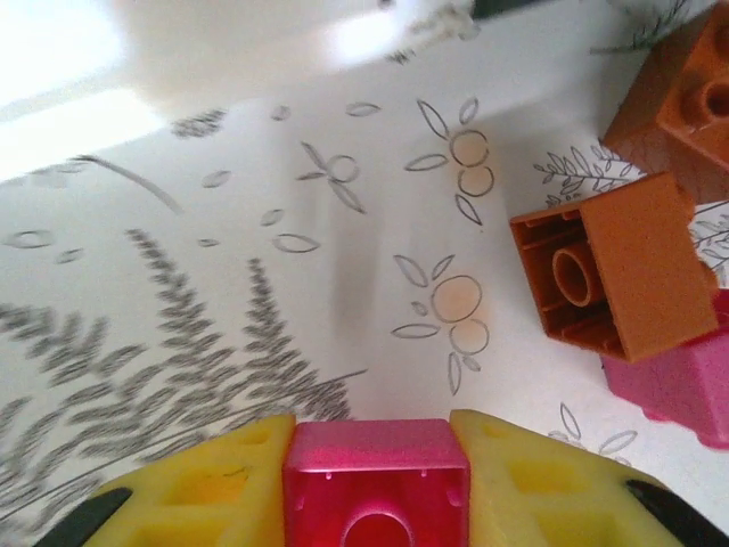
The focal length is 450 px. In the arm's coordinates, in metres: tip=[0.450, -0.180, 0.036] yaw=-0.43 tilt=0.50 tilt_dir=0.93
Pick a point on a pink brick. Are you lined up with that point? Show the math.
Pink brick: at (376, 462)
Going straight down, the gripper lands at: (376, 436)
Error right in the picture ≈ -0.003 m
Error up in the picture ≈ 0.001 m
Picture right, in the arm's axes = (cos(yaw), sin(yaw)) = (cos(-0.43), sin(-0.43)) = (0.909, -0.417)
Picture up, in the arm's axes = (-sin(yaw), cos(yaw)) = (0.417, 0.909)
Move = error right × picture right + error up × picture up = -0.003 × (0.909, -0.417) + 0.001 × (0.417, 0.909) = (-0.002, 0.002) m
Target = tip + move = (0.450, -0.180) + (-0.002, 0.002) = (0.448, -0.178) m
Length of the move = √((-0.002)² + 0.002²) = 0.003 m
Lined up (within 0.02 m)? 0.003 < 0.02, so yes
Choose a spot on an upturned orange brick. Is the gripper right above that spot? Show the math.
Upturned orange brick: at (615, 275)
Going straight down, the gripper lands at: (376, 436)
Error right in the picture ≈ 0.042 m
Error up in the picture ≈ 0.033 m
Picture right, in the arm's axes = (cos(yaw), sin(yaw)) = (cos(-0.43), sin(-0.43)) = (0.909, -0.417)
Picture up, in the arm's axes = (-sin(yaw), cos(yaw)) = (0.417, 0.909)
Move = error right × picture right + error up × picture up = 0.042 × (0.909, -0.417) + 0.033 × (0.417, 0.909) = (0.052, 0.012) m
Target = tip + move = (0.450, -0.180) + (0.052, 0.012) = (0.502, -0.168) m
Length of the move = √(0.052² + 0.012²) = 0.053 m
Lined up (within 0.02 m)? 0.053 ≥ 0.02, so no
